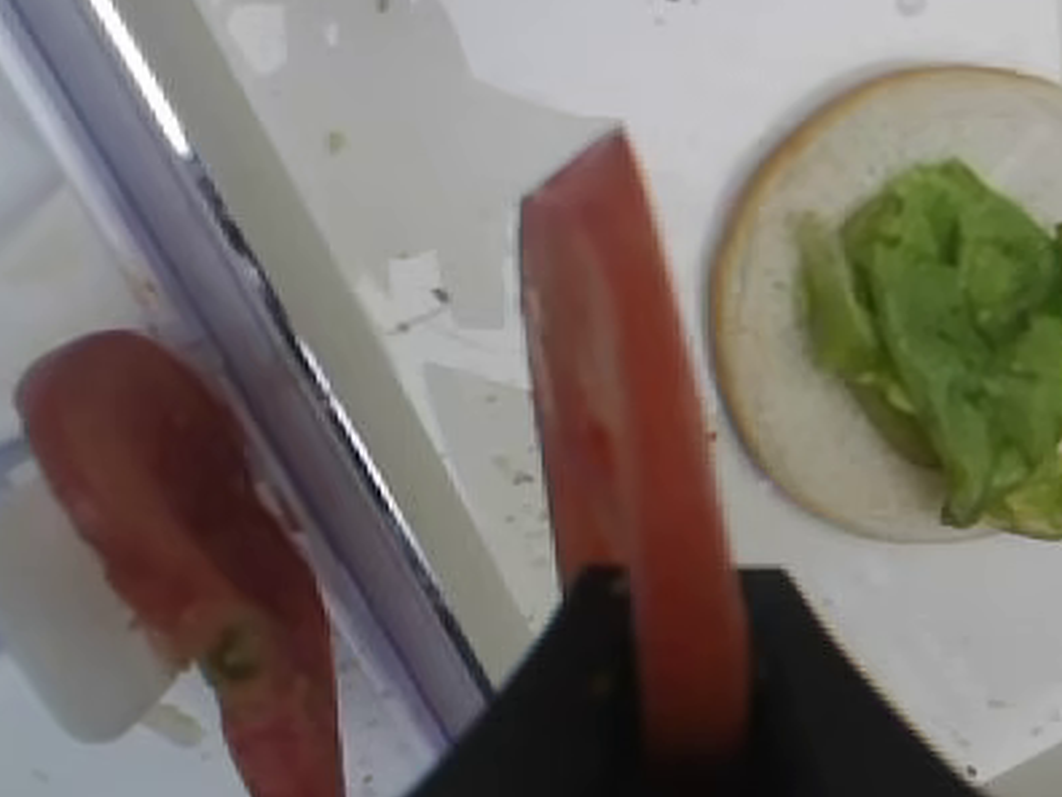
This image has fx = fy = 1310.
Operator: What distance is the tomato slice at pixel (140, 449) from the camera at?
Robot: The depth is 19.3 cm.
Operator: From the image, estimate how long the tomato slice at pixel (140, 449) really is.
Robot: Looks like 7.6 cm.
